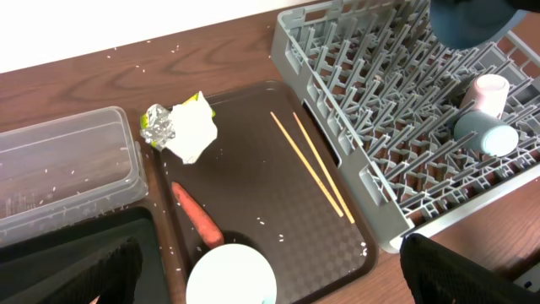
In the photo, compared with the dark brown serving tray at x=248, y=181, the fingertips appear lower.
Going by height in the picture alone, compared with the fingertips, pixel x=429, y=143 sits higher.
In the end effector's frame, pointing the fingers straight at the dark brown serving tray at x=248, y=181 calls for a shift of 1.6 inches to the left and 7.3 inches down.
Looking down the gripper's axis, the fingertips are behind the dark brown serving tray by 13.4 inches.
